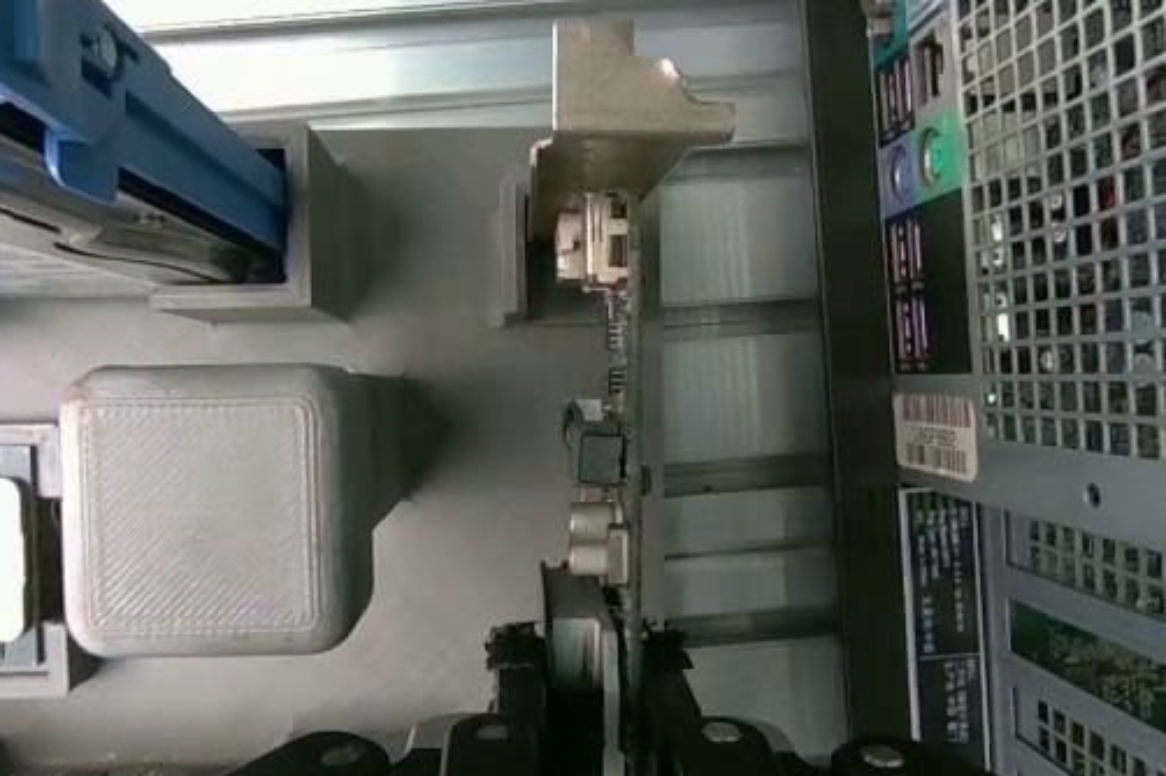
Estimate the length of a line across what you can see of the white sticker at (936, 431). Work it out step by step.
Physical span ≈ 1.7 cm
Endpoints: (936, 393), (936, 472)
Apparent span = 472 - 393 = 79 px
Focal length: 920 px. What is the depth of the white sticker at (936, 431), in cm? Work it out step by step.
Depth = focal length * physical span / apparent span = 920 * 1.7 / 79 = 19.8 cm
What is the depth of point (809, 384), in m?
0.23
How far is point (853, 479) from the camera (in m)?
0.22
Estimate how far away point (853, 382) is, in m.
0.22
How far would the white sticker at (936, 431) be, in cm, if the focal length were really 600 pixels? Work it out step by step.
Depth = focal length * physical span / apparent span = 600 * 1.7 / 79 = 12.9 cm
